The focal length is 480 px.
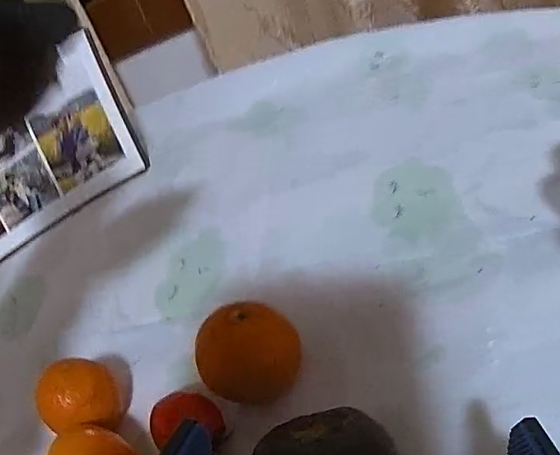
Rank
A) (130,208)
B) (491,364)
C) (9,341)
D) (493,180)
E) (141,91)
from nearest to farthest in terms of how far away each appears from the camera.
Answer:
1. (491,364)
2. (493,180)
3. (9,341)
4. (130,208)
5. (141,91)

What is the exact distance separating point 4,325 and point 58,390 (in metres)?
0.172

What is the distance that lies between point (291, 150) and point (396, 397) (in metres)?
0.209

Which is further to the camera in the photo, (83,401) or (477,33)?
(477,33)

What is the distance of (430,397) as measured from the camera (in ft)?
0.478

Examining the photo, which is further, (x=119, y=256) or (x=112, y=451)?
(x=119, y=256)

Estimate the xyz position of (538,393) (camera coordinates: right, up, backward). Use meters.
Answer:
(0.082, -0.052, -0.130)

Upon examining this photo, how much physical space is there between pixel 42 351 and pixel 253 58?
1.792ft

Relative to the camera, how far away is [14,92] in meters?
0.120

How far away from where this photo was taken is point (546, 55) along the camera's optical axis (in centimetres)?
32.9

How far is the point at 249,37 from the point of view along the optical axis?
2.193 feet

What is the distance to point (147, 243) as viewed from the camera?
302mm

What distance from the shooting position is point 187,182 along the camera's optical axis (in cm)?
35.0

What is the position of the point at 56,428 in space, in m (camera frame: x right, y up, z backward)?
(-0.096, -0.078, -0.170)

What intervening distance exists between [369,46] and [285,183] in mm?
203

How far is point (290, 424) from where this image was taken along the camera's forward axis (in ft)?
0.443

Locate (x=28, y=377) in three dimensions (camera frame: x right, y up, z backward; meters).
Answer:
(-0.151, -0.080, -0.243)

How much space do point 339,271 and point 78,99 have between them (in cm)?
29.7

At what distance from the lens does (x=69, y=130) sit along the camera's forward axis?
387 mm

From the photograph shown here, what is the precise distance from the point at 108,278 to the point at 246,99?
0.221 metres

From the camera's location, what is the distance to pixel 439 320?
17.0 cm

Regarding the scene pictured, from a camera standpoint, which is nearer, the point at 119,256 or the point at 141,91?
the point at 119,256

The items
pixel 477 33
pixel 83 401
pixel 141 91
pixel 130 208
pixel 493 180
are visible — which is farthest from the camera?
pixel 141 91
